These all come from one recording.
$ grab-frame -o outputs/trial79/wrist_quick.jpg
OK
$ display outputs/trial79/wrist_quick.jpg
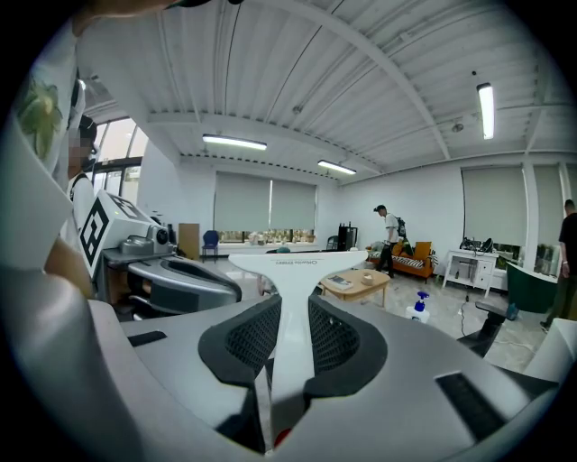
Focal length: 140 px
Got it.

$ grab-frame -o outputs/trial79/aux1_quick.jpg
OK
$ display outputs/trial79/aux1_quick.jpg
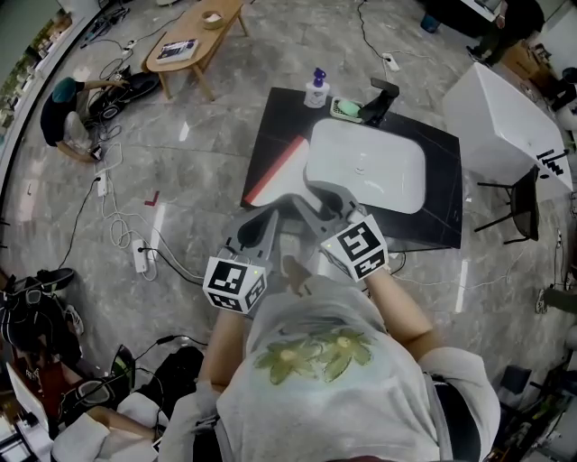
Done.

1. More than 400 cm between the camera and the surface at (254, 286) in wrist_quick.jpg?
No
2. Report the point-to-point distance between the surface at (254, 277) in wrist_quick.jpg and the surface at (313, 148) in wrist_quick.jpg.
Approx. 311 cm
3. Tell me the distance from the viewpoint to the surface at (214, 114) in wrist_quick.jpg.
Approx. 170 cm
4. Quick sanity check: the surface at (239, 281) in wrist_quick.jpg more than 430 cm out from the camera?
No
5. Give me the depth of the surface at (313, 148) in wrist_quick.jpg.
Approx. 288 cm
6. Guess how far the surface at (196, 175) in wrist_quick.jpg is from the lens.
Approx. 333 cm
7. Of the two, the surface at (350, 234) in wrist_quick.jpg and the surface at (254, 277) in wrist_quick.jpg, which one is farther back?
The surface at (350, 234) in wrist_quick.jpg
